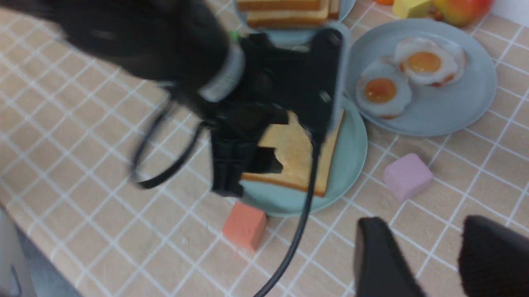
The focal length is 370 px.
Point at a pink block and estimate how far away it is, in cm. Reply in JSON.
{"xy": [406, 175], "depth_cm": 39.8}
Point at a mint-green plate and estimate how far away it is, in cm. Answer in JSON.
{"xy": [347, 165], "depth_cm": 44.4}
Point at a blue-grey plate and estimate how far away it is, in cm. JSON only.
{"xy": [434, 119], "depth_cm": 46.1}
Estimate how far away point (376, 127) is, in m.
0.468
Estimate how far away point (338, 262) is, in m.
0.397
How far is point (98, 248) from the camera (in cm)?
43.6
